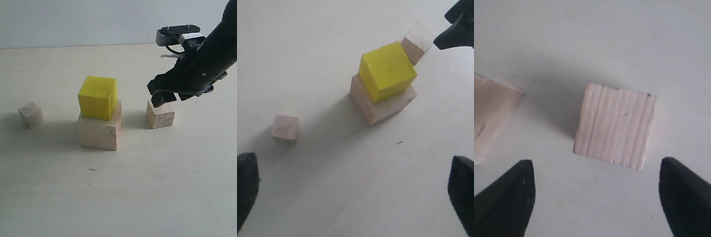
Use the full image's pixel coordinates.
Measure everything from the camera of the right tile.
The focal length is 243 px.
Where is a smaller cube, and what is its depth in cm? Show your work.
Position in the image: (616, 125)
Edges: (607, 161), (621, 88)
Size in the image = √((621 − 607)² + (161 − 88)²) = 74 px
Physical size ≈ 5.0 cm
Distance = focal length × physical size ÷ size in the image = 243 × 5.0 ÷ 74 = 16.4 cm
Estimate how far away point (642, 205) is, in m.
0.20
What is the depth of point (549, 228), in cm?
21.6
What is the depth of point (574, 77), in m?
0.22
